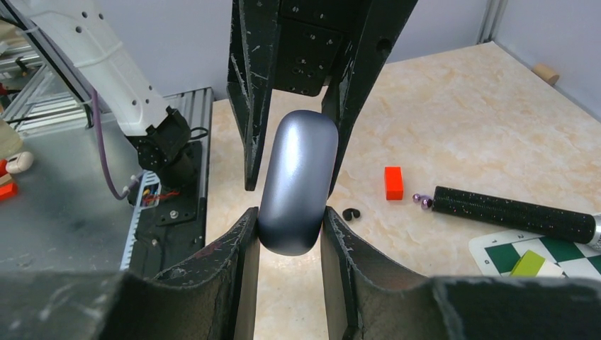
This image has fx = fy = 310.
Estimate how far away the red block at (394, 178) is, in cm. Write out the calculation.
Physical span ≈ 5.4 cm
Opposite edges: (394, 166), (394, 200)
Span in pixels = 200 − 166 = 34 px
Depth = focal length × physical span ÷ span in pixels = 310 × 5.4 ÷ 34 = 49.2 cm
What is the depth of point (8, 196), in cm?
60.8
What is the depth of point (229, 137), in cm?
65.0
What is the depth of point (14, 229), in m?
0.55
